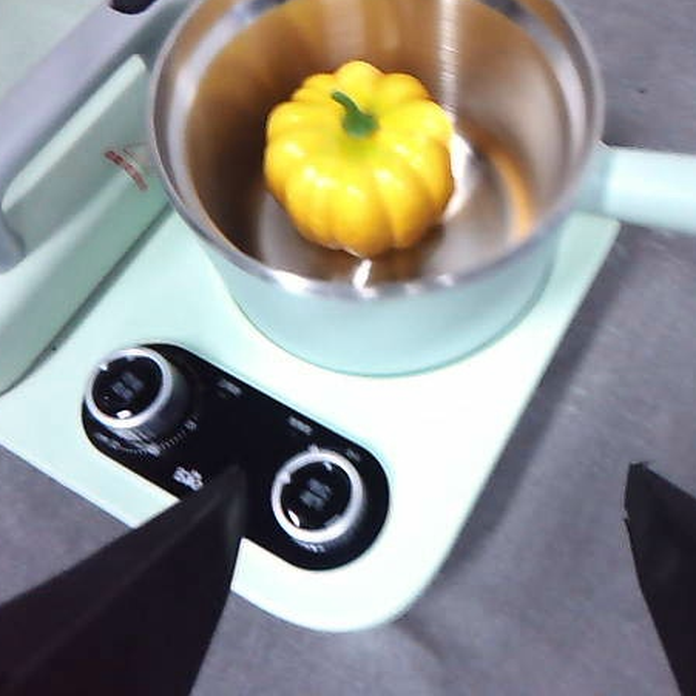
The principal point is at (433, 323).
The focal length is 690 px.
- where is the glossy yellow ribbed pumpkin relative to the camera? answer as x, y, z in inches, using x right, y down, z forward.
= -1.2, -2.4, 10.8
